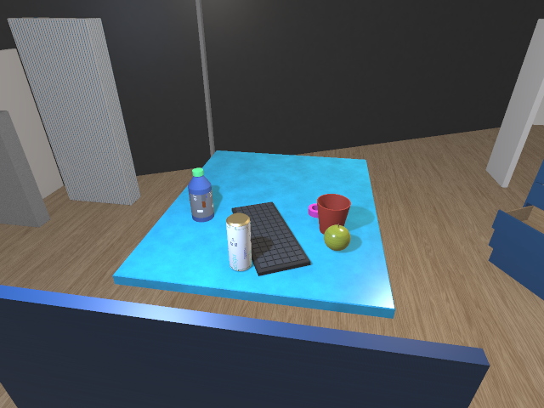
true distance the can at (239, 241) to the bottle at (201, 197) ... 24.8 cm
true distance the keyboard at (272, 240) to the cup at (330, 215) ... 16.2 cm
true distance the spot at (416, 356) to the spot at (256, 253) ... 51.3 cm
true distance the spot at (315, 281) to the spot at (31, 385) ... 54.0 cm
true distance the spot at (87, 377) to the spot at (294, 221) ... 63.0 cm
